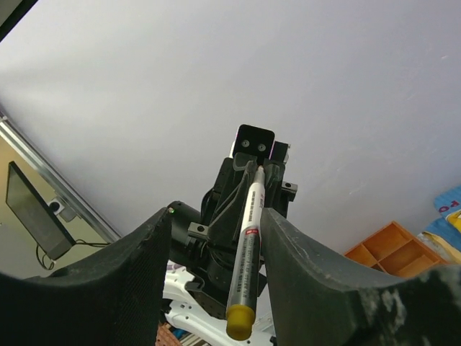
the marker at pixel 244,280 lateral offset - Right by 1.0 centimeters
the small yellow cap at pixel 240,313 lateral offset - Right by 0.8 centimeters
